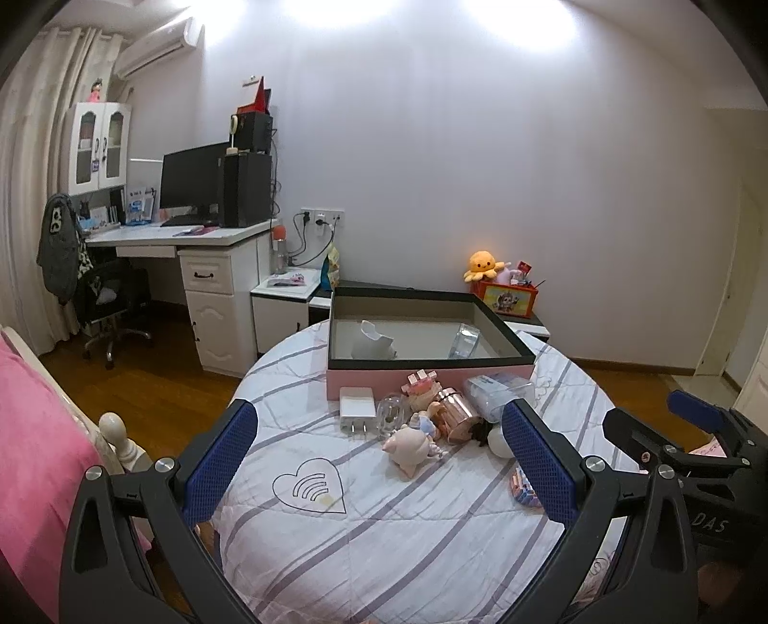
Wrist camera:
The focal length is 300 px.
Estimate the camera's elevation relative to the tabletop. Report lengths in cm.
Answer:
around 24.3 cm
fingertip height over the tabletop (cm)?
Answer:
around 15.7 cm
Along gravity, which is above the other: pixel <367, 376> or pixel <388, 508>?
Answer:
pixel <367, 376>
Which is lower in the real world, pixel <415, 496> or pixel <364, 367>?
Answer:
pixel <415, 496>
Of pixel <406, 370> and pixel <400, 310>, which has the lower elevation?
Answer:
pixel <400, 310>
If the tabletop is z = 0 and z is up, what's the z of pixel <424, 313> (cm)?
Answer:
around 1.6 cm
